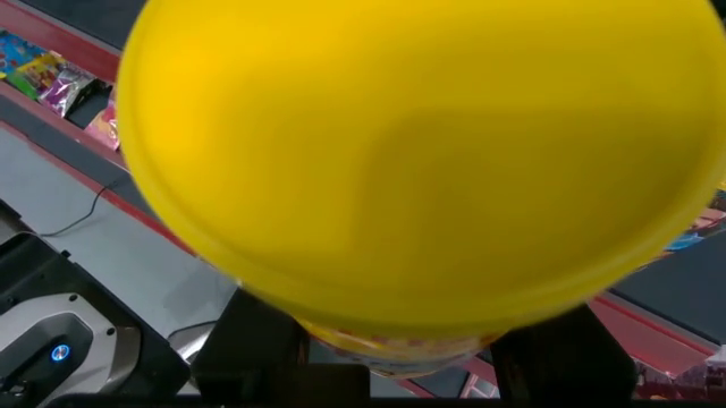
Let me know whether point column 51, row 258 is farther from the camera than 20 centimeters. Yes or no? yes
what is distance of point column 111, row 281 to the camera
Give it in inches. Maybe 47.6 inches.
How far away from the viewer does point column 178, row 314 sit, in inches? It's 45.9 inches away.
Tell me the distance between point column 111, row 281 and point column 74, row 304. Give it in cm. They're about 98.9 centimeters apart.
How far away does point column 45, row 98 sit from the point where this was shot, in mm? Somewhere near 921 millimeters.
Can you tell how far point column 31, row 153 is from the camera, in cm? Depth: 141.0 centimeters.
